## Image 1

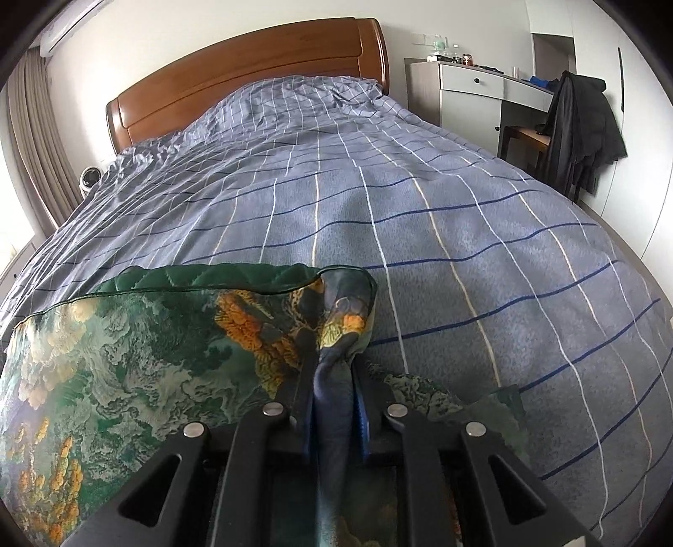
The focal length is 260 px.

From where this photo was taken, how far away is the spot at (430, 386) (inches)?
3.8
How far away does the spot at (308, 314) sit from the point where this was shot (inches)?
5.2
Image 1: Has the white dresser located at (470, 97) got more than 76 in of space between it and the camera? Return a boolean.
False
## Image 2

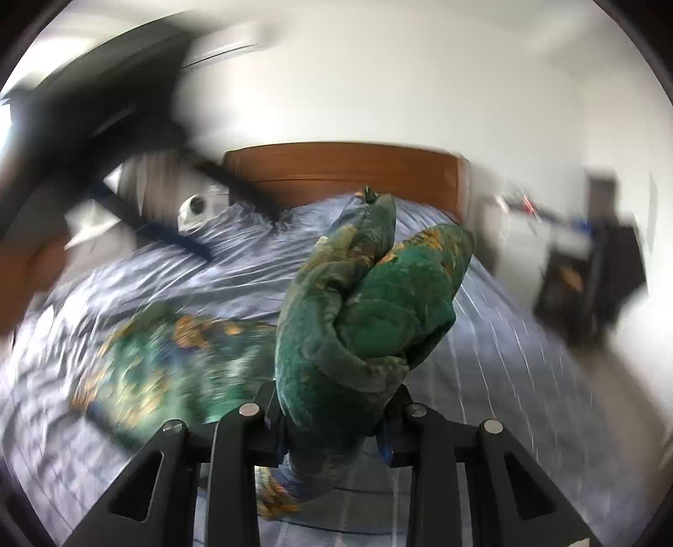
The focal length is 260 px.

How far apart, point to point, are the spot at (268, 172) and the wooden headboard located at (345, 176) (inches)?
22.5
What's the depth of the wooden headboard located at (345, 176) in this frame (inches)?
65.7
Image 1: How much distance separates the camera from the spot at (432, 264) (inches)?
6.1
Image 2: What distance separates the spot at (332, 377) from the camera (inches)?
2.9
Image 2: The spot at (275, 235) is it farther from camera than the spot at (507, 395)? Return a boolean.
True
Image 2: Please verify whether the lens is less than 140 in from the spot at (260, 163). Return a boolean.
True
